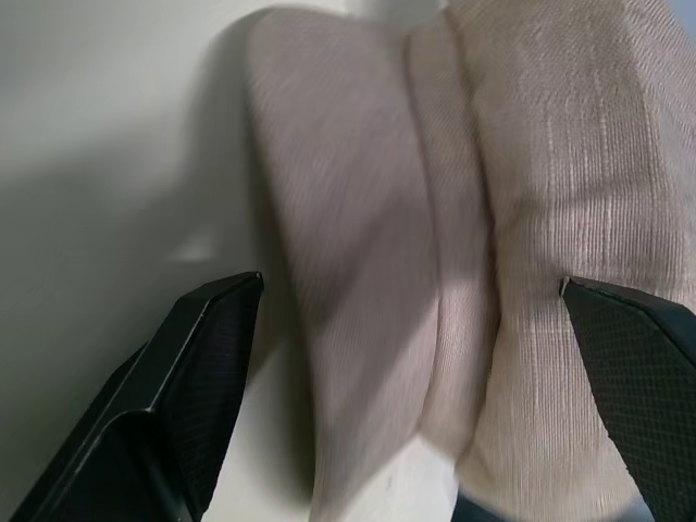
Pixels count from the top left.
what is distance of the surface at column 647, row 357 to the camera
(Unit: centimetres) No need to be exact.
Estimated at 7 centimetres.

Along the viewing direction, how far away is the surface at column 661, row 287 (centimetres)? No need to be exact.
Looks like 10 centimetres.

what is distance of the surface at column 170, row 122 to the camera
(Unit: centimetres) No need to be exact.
Its depth is about 9 centimetres.

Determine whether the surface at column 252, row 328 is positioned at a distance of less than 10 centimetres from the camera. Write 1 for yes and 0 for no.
1

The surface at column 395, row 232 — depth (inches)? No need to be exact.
Looks like 4 inches.

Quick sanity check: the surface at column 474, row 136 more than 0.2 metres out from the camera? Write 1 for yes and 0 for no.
0

